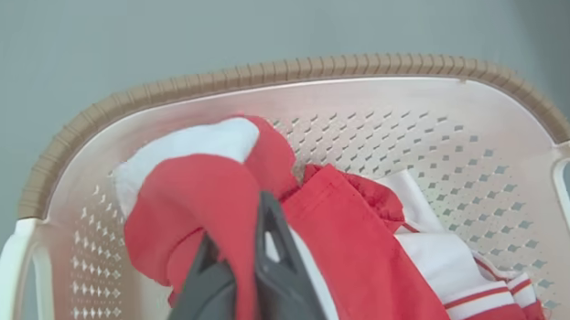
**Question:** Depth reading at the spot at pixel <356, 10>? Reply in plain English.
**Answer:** Depth: 44.5cm.

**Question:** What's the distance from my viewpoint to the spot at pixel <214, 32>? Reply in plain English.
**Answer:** Around 39.9cm.

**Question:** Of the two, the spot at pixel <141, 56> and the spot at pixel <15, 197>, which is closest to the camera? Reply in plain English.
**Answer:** The spot at pixel <15, 197> is nearer the lens.

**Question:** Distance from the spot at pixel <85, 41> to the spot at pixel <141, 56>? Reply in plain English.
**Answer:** Roughly 4.8cm.

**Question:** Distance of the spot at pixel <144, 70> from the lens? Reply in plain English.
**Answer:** The depth is 37.0cm.

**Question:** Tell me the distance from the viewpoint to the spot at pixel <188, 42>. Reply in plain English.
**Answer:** 38.9cm, roughly.

